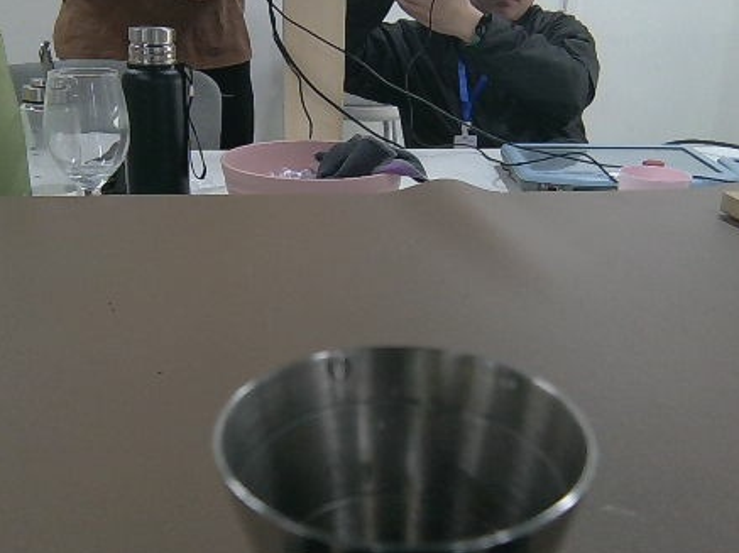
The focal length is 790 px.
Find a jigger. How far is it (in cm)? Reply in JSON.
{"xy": [408, 482], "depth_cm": 14.1}
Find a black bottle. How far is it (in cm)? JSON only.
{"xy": [156, 88], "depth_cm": 83.7}
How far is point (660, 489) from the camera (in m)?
0.29
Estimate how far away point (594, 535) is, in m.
0.26
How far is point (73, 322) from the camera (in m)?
0.42
